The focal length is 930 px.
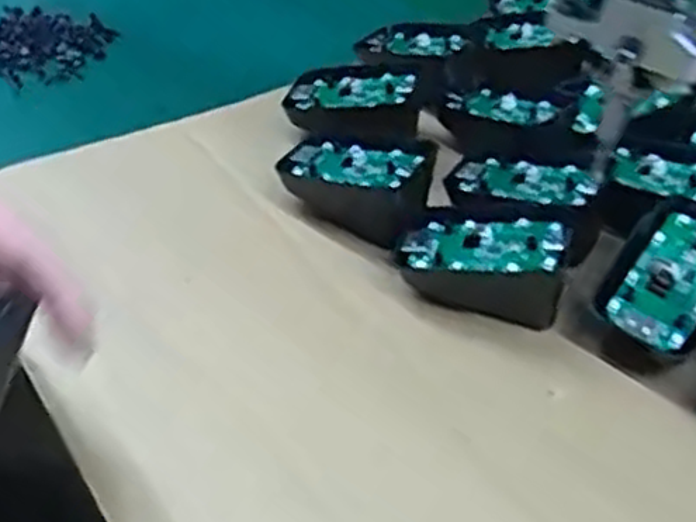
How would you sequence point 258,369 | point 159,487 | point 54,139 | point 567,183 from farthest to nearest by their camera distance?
point 54,139 > point 567,183 > point 258,369 > point 159,487

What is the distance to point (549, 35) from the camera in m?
0.519

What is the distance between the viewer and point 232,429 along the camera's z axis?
0.352 meters

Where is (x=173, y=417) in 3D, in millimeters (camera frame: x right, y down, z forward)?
(-66, 58, 357)

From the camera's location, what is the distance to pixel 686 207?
40.1 cm

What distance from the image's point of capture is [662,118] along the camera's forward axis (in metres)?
0.467

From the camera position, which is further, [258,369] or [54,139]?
[54,139]

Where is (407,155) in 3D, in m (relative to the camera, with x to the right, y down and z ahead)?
(0.026, -0.048, 0.425)

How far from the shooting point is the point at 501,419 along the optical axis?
36.7 cm

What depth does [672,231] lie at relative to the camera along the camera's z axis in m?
0.398

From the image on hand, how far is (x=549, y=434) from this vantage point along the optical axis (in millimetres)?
363

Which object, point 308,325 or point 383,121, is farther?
point 383,121

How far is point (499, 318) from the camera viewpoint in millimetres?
399

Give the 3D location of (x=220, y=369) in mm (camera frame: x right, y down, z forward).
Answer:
(-51, 42, 373)

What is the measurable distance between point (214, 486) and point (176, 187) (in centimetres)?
16.3

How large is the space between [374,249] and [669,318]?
0.405ft

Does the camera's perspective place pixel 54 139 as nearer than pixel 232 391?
No

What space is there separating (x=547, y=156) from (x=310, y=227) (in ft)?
0.372

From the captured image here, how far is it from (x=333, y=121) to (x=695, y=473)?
219 millimetres

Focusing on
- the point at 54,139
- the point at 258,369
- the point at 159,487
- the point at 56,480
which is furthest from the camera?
the point at 56,480

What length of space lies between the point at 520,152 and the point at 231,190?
13.8cm

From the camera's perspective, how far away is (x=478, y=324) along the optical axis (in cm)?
39.9
